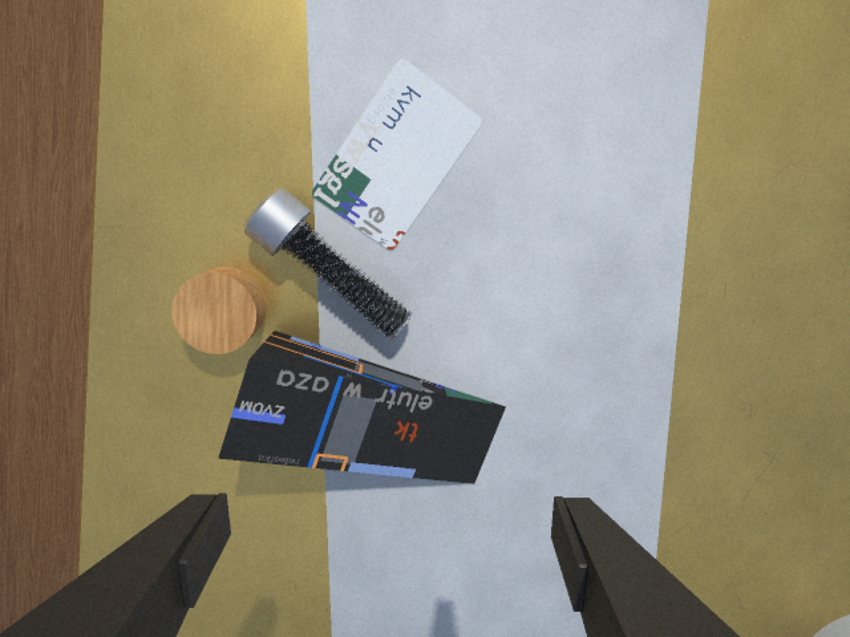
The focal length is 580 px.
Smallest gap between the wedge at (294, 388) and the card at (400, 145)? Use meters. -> 0.065
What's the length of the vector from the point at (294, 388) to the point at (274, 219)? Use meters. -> 0.084
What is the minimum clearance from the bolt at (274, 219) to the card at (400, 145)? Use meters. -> 0.010
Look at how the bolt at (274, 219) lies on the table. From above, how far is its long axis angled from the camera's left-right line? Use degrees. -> 42
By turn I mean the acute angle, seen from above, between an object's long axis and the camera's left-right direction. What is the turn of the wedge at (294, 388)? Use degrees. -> 20
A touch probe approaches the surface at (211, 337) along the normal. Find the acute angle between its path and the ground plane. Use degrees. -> 90
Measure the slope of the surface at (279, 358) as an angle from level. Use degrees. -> 89
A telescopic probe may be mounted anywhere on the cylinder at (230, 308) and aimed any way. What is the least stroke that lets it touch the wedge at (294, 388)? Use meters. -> 0.008
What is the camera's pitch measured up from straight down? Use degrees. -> 13
